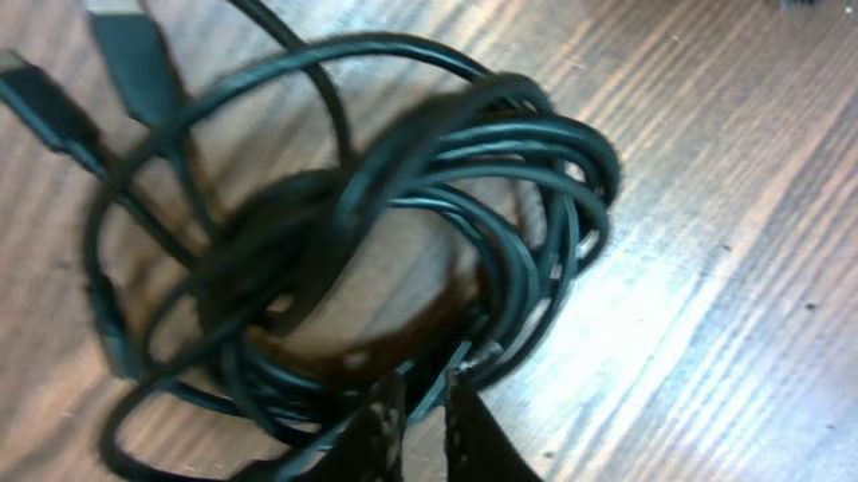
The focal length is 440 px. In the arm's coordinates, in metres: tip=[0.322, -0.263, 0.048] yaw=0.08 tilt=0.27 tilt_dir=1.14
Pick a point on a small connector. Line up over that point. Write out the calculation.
Small connector: pixel (46, 109)
Spot straight below the gripper: (406, 306)
Error right in the image ~ -0.097 m
Error up in the image ~ 0.063 m
Image right, in the arm's axes = (cos(yaw), sin(yaw)) = (cos(0.08), sin(0.08)) = (0.997, 0.080)
Image up, in the arm's axes = (-sin(yaw), cos(yaw)) = (-0.080, 0.997)
Move = error right * image right + error up * image up = -0.097 * (0.997, 0.080) + 0.063 * (-0.080, 0.997) = (-0.102, 0.055) m
Target = tip + move = (0.322, -0.263) + (-0.102, 0.055) = (0.220, -0.208) m
Distance to move = sqrt((-0.102)**2 + 0.055**2) = 0.116 m
Lined up before the move (within 0.02 m)? 0.116 >= 0.02, so no
